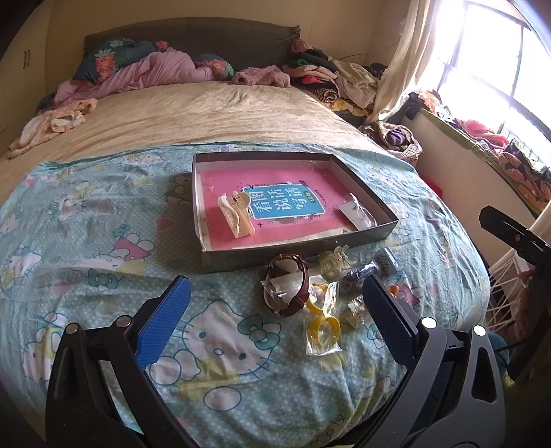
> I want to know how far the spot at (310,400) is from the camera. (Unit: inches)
5.8
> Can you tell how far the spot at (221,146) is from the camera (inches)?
17.9
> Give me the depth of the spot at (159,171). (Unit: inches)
13.6
